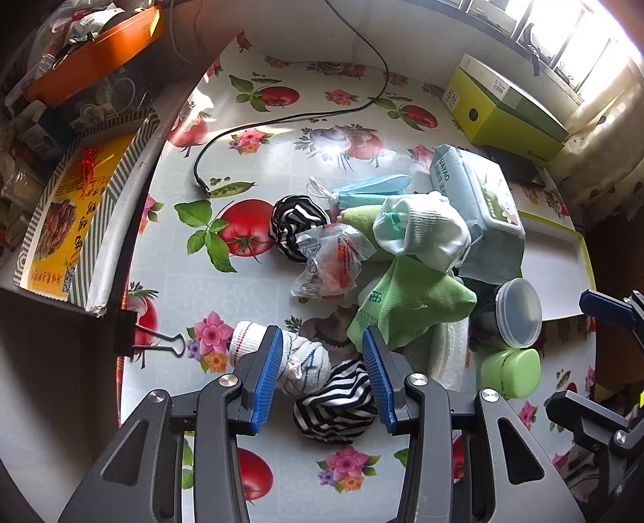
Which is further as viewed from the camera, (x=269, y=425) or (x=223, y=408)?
(x=269, y=425)

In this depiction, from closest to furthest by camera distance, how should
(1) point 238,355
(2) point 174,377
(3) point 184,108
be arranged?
(1) point 238,355 < (2) point 174,377 < (3) point 184,108

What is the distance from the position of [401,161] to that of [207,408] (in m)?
0.335

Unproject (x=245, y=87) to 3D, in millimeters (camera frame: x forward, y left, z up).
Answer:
(319, 125, 307)

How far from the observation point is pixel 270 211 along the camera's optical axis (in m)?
0.256

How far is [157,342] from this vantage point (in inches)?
7.89

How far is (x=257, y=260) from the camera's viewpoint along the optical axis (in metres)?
0.237

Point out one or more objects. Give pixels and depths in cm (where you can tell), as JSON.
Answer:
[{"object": "black cable", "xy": [281, 119]}, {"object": "white rolled sock", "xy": [298, 362], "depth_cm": 17.2}, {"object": "black-and-white striped sock ball", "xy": [334, 402], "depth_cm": 16.9}, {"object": "green cloth", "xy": [407, 302], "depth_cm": 17.0}]

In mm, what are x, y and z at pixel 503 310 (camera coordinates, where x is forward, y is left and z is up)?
(179, -168, -37)

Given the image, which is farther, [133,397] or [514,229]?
[514,229]

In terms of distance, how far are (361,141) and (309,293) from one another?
223 mm

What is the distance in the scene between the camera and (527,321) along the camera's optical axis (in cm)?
17.8

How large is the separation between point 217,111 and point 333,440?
43.4 cm

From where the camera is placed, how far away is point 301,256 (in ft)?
0.758

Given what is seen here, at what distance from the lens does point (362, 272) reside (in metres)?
0.242

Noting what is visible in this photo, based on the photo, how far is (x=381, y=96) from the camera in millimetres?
359

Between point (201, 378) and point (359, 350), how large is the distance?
0.147 metres

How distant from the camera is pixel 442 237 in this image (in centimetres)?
16.0
